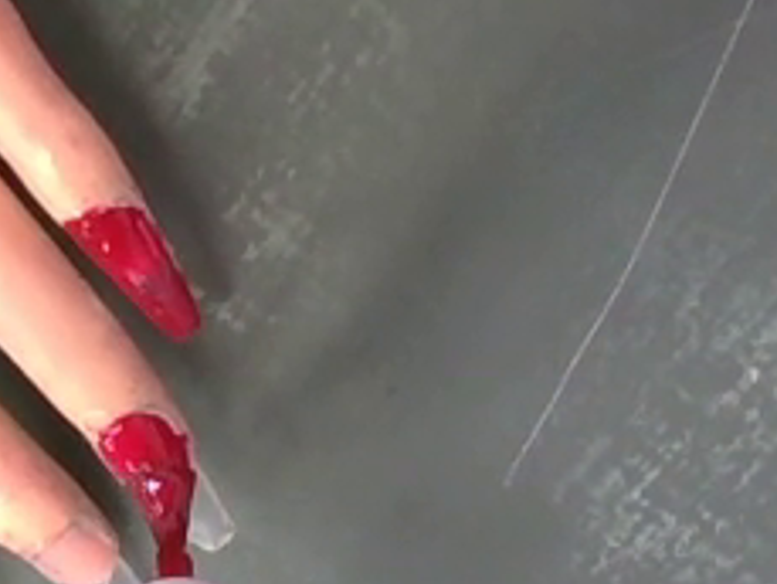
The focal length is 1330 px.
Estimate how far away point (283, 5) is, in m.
0.17
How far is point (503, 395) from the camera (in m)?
0.18
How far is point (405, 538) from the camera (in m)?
0.19
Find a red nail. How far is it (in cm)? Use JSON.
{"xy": [127, 239], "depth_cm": 16.1}
